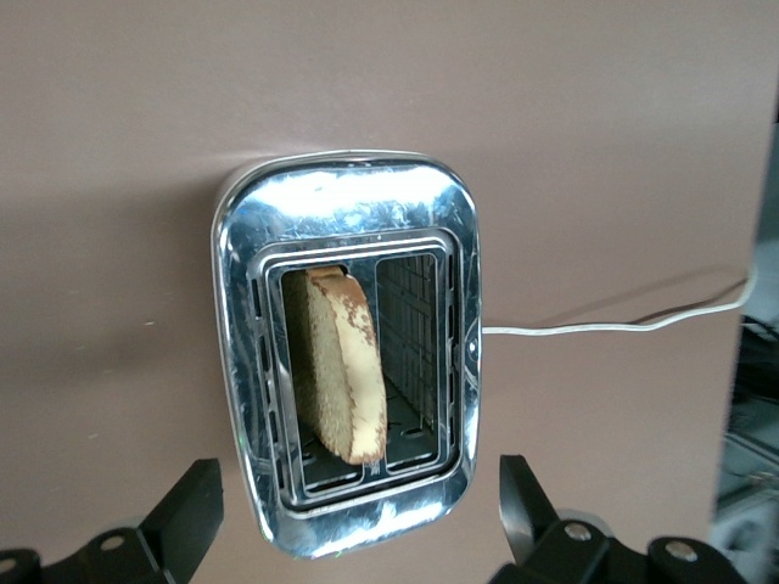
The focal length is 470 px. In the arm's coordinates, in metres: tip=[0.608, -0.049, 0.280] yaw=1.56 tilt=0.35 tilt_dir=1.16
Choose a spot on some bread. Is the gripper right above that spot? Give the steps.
Bread: at (336, 365)
Where the gripper would land: (307, 351)
Error right in the image ≈ 0.009 m
Error up in the image ≈ 0.005 m, after correcting for the viewing angle (in raw pixels, the point is below the landing spot)
Image right, in the arm's axes = (cos(yaw), sin(yaw)) = (cos(1.56), sin(1.56)) = (0.011, 1.000)
Image up, in the arm's axes = (-sin(yaw), cos(yaw)) = (-1.000, 0.011)
Move = error right * image right + error up * image up = 0.009 * (0.011, 1.000) + 0.005 * (-1.000, 0.011) = (-0.005, 0.009) m
Goal = tip + move = (0.608, -0.049) + (-0.005, 0.009) = (0.603, -0.040) m
Length of the move = sqrt((-0.005)^2 + 0.009^2) = 0.010 m
Lined up (within 0.02 m)? 0.010 < 0.02, so yes
